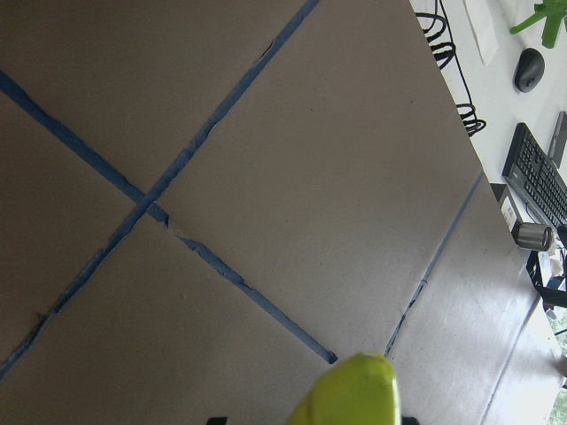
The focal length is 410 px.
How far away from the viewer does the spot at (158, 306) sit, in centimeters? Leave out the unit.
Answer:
34.7
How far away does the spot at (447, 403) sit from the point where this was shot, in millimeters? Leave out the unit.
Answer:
696
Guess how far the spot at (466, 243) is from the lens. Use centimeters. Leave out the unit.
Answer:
67.0
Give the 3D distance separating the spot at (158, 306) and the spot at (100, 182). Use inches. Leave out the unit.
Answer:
4.5
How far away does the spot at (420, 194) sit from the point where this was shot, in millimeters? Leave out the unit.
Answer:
571
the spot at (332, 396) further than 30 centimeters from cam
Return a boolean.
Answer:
False
